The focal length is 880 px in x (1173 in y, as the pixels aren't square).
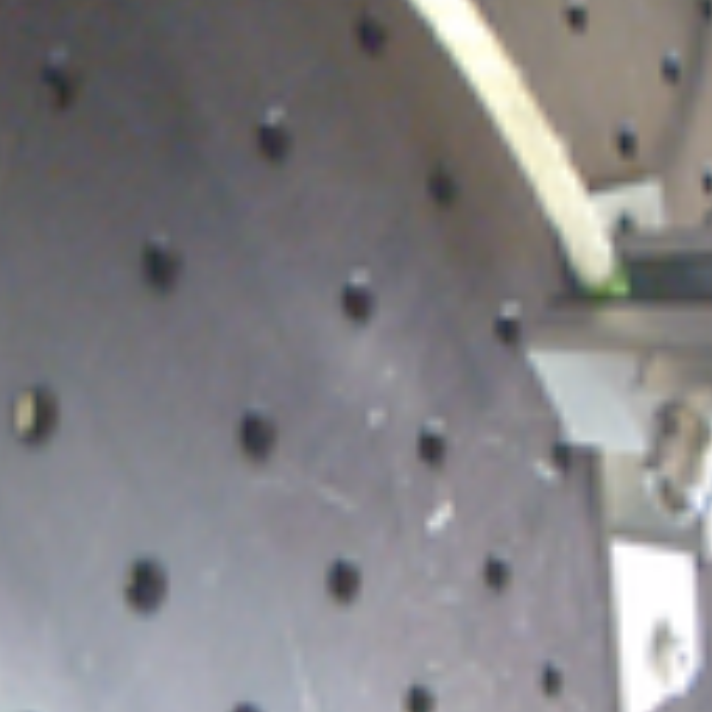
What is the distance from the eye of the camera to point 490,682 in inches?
6.37

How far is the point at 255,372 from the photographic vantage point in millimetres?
134

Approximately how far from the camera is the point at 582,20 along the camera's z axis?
0.593 ft

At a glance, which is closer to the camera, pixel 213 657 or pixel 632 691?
pixel 213 657

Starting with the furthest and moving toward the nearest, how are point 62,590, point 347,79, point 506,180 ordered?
point 506,180 → point 347,79 → point 62,590

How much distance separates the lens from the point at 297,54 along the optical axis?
0.456 ft

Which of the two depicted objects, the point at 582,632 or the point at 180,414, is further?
the point at 582,632

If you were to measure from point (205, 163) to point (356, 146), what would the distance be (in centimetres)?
2.8

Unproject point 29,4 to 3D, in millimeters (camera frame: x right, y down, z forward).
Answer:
(-46, -37, 114)

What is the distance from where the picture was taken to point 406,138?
15.1 cm

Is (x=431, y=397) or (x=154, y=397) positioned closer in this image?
(x=154, y=397)

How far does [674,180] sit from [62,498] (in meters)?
0.149

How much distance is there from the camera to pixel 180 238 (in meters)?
0.127

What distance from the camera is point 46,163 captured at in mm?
115

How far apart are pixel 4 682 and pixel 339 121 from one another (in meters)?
0.084

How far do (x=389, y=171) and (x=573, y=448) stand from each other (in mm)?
60

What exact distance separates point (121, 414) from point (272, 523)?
2.8 centimetres

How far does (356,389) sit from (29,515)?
0.056m

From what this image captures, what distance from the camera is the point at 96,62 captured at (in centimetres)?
12.0

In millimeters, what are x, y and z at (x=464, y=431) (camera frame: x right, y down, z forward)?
(20, 10, 158)

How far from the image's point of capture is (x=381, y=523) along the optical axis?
0.147m

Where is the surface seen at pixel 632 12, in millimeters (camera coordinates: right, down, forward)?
(64, -59, 190)

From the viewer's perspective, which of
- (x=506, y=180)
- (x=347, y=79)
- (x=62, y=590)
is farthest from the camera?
(x=506, y=180)
